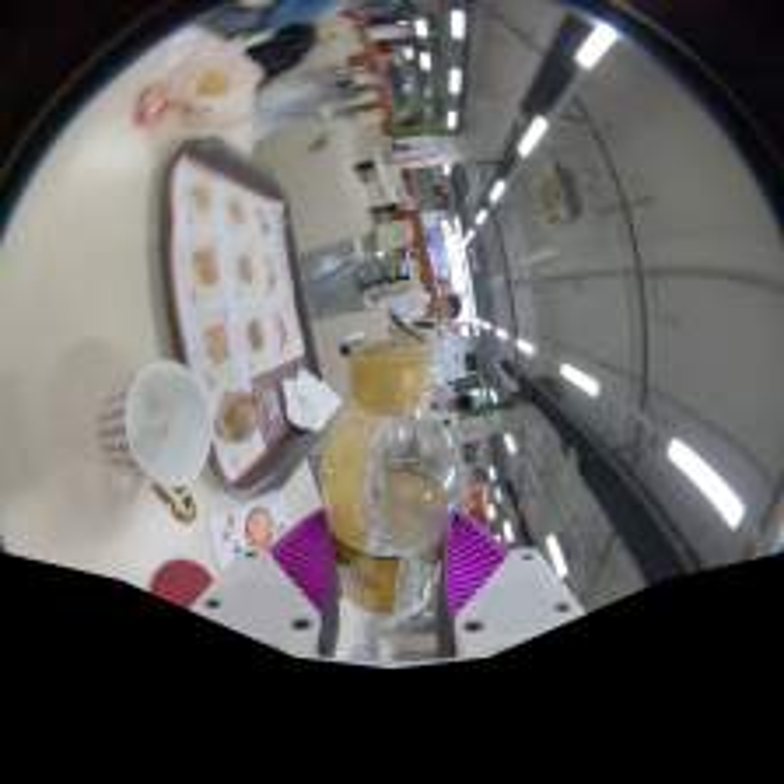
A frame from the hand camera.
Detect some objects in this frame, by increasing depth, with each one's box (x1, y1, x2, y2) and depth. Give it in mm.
- white paper cup: [98, 360, 214, 522]; 146 mm
- gold keychain: [150, 483, 196, 525]; 162 mm
- red round coaster: [150, 560, 214, 609]; 164 mm
- brown serving tray: [161, 140, 322, 497]; 320 mm
- white crumpled napkin: [284, 371, 340, 430]; 435 mm

